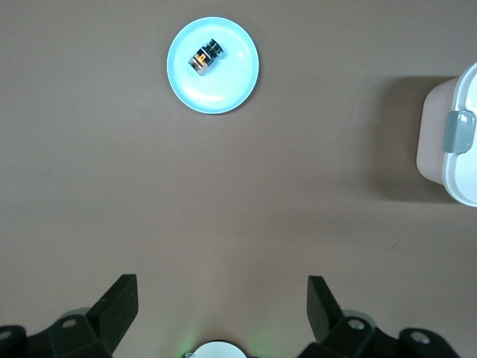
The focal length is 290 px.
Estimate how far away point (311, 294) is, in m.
0.144
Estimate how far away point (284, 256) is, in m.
0.659
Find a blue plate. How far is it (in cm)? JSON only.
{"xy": [214, 92], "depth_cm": 59.7}
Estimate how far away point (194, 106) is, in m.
0.596
